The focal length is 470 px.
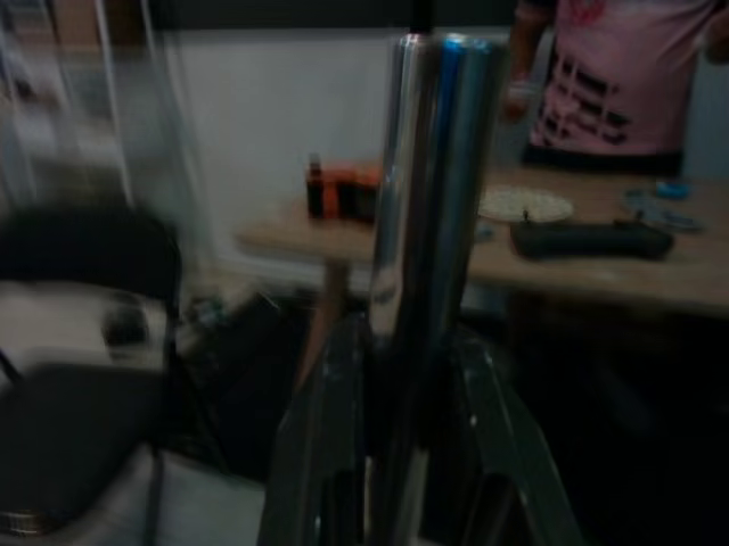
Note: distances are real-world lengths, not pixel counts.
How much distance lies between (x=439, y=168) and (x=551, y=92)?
1.10 m

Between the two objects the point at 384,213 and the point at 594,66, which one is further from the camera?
the point at 594,66

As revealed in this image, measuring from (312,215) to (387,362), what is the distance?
2.167 ft

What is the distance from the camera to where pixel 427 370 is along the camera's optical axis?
0.08 m

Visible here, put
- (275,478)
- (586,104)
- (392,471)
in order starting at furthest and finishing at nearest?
(586,104) > (392,471) > (275,478)

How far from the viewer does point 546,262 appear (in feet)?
1.91

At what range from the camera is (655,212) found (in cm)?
72.6

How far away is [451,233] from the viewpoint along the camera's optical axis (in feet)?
0.24

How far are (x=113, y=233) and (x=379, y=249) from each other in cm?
88.3

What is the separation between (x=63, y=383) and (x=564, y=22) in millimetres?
1235

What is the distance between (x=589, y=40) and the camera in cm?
91.0

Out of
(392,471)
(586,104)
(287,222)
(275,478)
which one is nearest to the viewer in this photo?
(275,478)

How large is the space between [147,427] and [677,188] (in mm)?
1034

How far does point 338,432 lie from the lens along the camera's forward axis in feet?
0.22

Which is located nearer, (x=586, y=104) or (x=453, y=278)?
(x=453, y=278)

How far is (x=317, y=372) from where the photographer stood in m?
0.08

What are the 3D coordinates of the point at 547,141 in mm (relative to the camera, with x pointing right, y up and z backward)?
(407, 300, -1046)

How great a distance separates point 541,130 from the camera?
3.461ft

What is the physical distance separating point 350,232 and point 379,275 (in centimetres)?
62.0

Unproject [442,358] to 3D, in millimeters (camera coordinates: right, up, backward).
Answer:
(13, -15, -83)

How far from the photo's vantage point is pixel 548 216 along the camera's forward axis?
0.73 meters

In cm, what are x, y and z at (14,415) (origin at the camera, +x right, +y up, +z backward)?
(-63.2, -25.5, -81.6)
